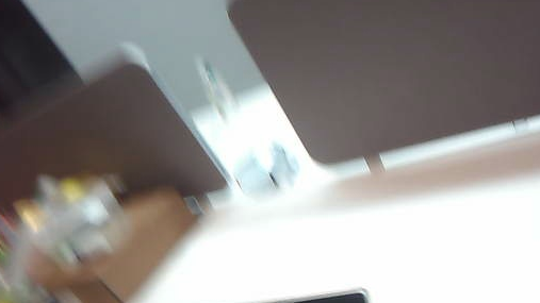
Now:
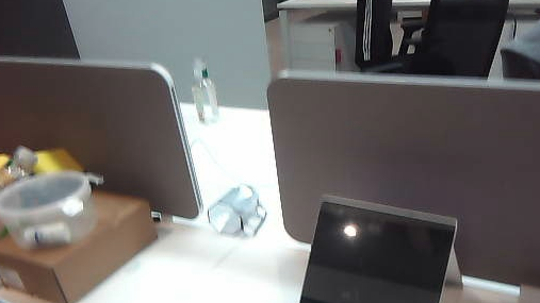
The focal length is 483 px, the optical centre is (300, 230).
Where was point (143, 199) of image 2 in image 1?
[169, 188]
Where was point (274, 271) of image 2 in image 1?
[317, 207]
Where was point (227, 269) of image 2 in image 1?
[270, 225]
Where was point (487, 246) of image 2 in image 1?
[533, 63]
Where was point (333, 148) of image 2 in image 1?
[316, 34]
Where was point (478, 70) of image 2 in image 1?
out of view
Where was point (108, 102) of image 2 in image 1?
[99, 104]
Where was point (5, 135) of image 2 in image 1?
[37, 183]
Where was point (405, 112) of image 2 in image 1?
out of view
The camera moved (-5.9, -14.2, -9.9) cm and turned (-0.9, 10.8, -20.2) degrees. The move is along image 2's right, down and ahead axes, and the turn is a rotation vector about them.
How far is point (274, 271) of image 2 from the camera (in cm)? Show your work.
Match in image 1: (317, 207)
Lens distortion: small
With the camera's turn undone = (317, 207) rotated by (0.9, -10.8, 20.2) degrees = (236, 191)
Shift in y = 191 - 271 = -80 px
Pixels from centre = 191 - 230 = -39 px
Depth = (focal length * move down - pixels from centre * move ahead) / shift = (483 * (-14.2) - (-39) * (-9.9)) / (-80) = (-6858.6 - 386.1) / (-80) = -7244.7 / (-80) = 90.6 cm
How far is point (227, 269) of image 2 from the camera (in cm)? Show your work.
Match in image 1: (270, 225)
Lens distortion: small
With the camera's turn undone = (270, 225) rotated by (0.9, -10.8, 20.2) degrees = (183, 191)
Shift in y = 191 - 269 = -78 px
Pixels from centre = 191 - 230 = -39 px
Depth = (focal length * move down - pixels from centre * move ahead) / shift = (483 * (-14.2) - (-39) * (-9.9)) / (-78) = (-6858.6 - 386.1) / (-78) = -7244.7 / (-78) = 92.9 cm
